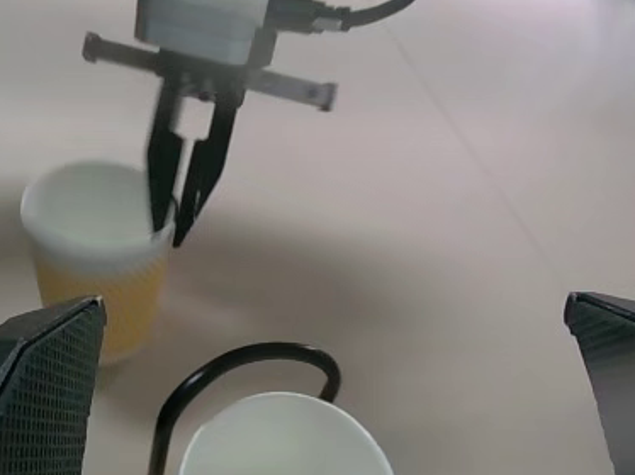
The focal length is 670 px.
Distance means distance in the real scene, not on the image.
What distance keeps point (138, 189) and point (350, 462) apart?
154mm

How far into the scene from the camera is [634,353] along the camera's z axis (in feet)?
0.288

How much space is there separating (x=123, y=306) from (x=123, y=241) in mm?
30

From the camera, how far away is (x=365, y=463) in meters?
0.238

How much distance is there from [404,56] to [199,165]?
0.378 metres

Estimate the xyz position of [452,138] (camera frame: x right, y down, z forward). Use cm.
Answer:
(10.9, -8.1, 55.7)

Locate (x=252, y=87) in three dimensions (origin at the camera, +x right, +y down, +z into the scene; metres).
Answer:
(-0.028, -0.063, 0.282)

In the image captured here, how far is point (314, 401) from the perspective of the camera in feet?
0.781

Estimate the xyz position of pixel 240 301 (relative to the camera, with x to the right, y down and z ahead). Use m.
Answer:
(-0.044, 0.037, 0.381)

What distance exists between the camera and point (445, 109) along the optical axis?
586 mm

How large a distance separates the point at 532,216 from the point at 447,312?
0.450 feet

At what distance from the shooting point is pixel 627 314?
0.091m

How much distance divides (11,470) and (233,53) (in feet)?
0.683

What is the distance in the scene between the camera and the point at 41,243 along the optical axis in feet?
0.906

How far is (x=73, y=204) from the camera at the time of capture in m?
0.295

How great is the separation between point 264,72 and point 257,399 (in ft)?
0.434

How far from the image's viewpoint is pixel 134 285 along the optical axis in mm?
299

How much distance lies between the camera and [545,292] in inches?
17.96
